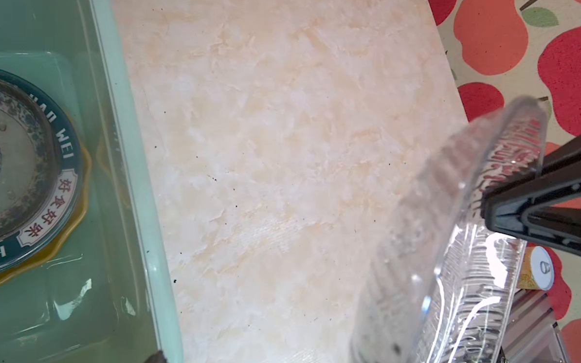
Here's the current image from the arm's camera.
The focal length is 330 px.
Say whether the surface at (317, 93) sits closer to the lens than the surface at (157, 289) does. Format: JSON
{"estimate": false}
The surface at (157, 289) and the surface at (317, 93): distance, in inches? Format: JSON
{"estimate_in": 17}
How far does the surface at (27, 226) lie from the point of view of this shot, in inches? Format: JSON
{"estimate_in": 11}
Compute the depth of the surface at (56, 200) in camera coordinates. Answer in inches. Format: JSON
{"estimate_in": 12}
Tell me the distance between the camera and the surface at (238, 304). Answer in inches. Format: JSON
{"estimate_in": 16}
depth of the surface at (412, 35)
Answer in inches. Format: JSON
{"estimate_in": 28}
At what distance from the camera does the surface at (336, 99) appear, in inches? Format: JSON
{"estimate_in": 22}
